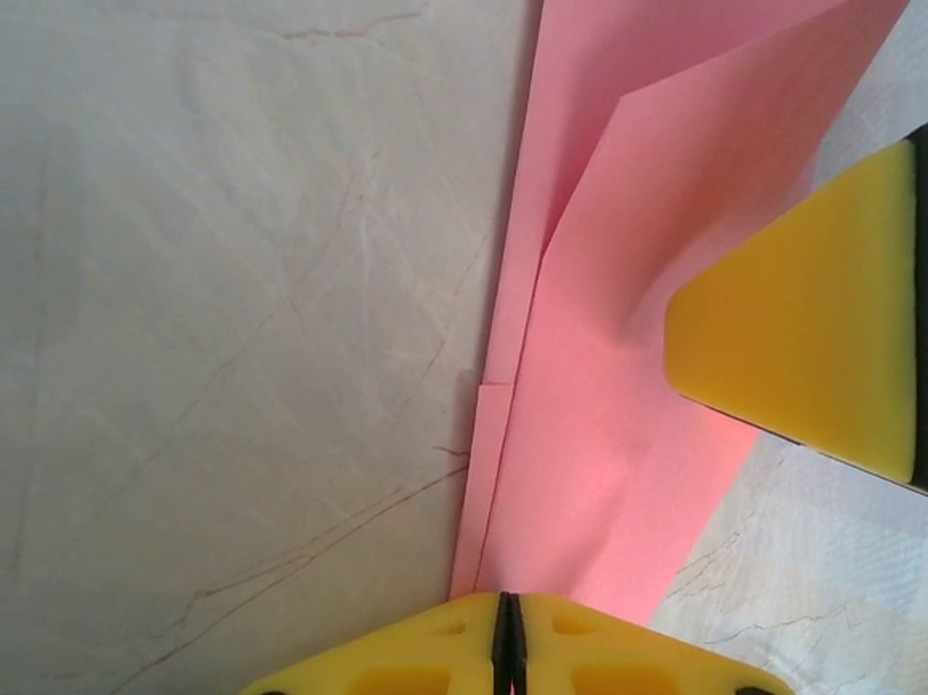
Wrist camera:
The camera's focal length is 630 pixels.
[request] The sheet near 609,402 is to the right of the end effector, true?
[reply] Yes
[request] Estimate how much forward motion is left before the fingertips come level with the sheet near 609,402. Give it in mm.
[reply] That'd be 24 millimeters.
